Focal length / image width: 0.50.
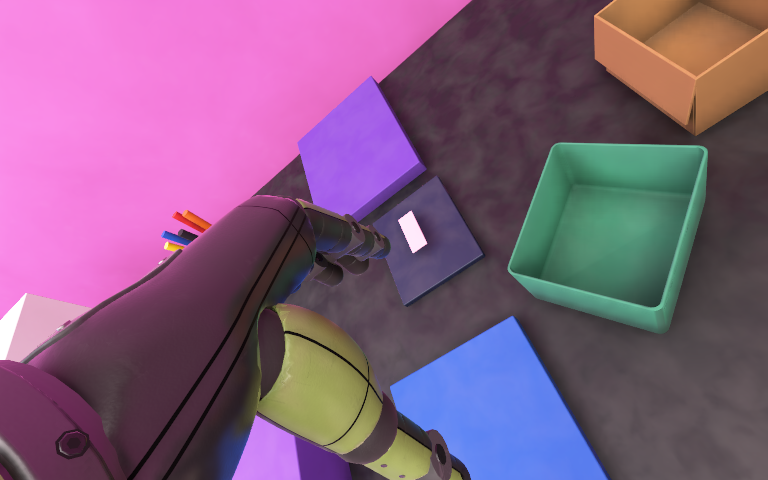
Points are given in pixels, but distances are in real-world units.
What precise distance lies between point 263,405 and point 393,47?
3.529 ft

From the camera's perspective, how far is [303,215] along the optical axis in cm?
13.7

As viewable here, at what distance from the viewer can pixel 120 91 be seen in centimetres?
91.0

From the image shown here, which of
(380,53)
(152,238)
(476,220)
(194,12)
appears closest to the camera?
(476,220)

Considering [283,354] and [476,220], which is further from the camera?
[476,220]

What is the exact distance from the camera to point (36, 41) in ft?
2.61

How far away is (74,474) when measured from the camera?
0.171 ft

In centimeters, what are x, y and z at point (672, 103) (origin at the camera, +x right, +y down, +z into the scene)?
(29.4, -13.9, 40.2)

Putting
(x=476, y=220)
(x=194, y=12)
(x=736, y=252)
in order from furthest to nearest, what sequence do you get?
(x=194, y=12)
(x=476, y=220)
(x=736, y=252)

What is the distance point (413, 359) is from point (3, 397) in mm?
486

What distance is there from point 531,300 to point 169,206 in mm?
1107

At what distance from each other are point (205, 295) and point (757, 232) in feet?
1.54

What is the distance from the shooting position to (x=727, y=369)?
336 mm

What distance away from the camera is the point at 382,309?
1.877 feet

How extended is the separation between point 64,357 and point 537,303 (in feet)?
1.47

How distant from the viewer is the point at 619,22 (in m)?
0.46

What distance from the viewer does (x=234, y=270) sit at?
96mm

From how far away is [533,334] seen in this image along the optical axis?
0.44m

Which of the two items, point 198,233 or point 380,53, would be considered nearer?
point 380,53

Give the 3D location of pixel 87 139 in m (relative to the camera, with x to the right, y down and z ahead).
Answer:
(-0.729, -0.247, 0.969)

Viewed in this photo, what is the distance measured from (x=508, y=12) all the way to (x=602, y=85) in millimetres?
249

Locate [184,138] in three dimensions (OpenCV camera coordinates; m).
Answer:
(-0.527, -0.268, 1.040)
